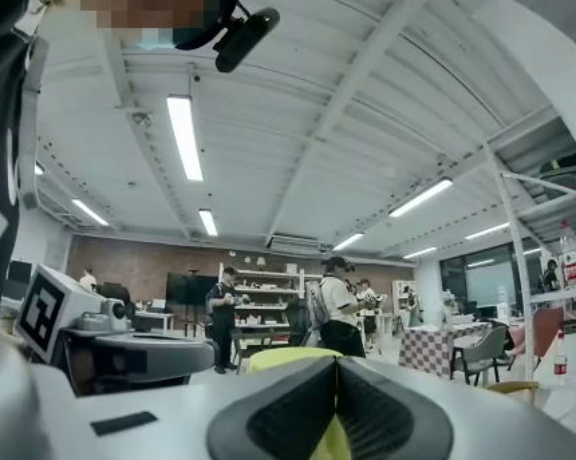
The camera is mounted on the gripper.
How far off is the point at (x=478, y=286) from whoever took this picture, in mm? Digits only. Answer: 3743
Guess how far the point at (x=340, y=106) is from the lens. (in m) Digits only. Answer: 1.719
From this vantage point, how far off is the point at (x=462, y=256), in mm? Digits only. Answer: 4160
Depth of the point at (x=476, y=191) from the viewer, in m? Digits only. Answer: 2.677
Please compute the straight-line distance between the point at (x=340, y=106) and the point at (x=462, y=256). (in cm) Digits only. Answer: 517.8
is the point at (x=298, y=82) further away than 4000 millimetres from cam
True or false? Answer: False.
